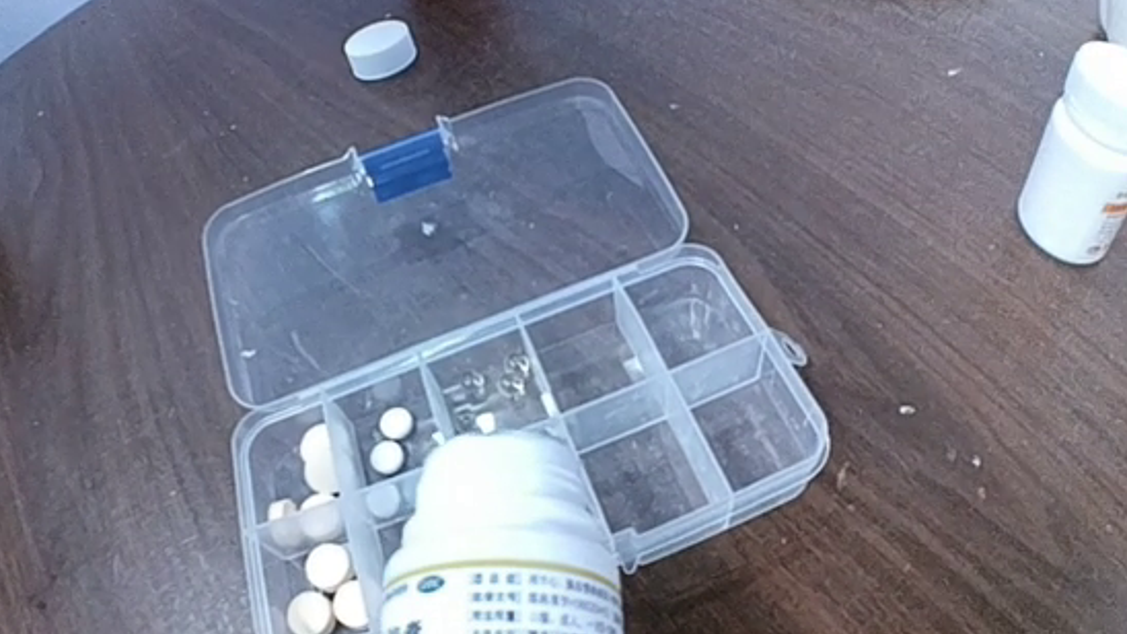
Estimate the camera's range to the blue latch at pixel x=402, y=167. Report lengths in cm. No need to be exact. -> 20cm
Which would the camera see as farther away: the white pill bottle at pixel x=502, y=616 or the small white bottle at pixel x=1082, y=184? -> The small white bottle
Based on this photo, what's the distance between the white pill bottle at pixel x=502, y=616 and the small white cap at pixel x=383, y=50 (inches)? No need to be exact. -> 10in
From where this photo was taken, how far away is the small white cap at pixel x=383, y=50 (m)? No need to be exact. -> 0.27m
